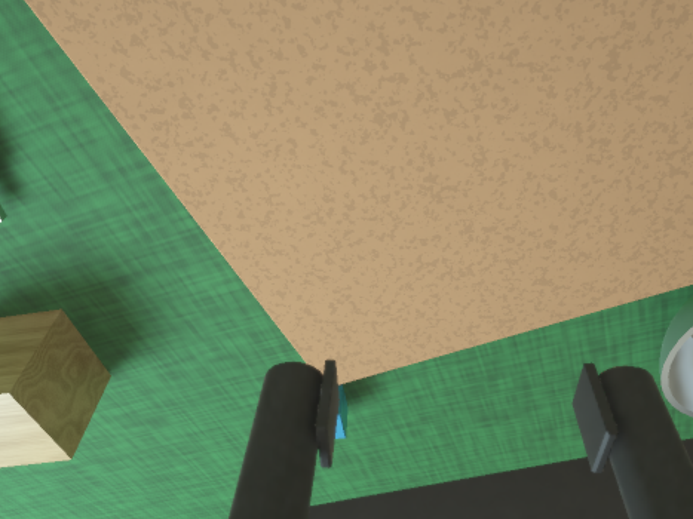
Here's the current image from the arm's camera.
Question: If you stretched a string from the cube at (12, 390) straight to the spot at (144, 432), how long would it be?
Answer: about 10.8 centimetres

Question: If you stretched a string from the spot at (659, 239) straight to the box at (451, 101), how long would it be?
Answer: about 9.2 centimetres

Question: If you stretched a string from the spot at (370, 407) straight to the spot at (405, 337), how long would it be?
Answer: about 9.9 centimetres

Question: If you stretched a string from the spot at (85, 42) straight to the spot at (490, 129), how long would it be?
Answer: about 11.6 centimetres

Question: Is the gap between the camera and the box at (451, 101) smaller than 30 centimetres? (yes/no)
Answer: yes

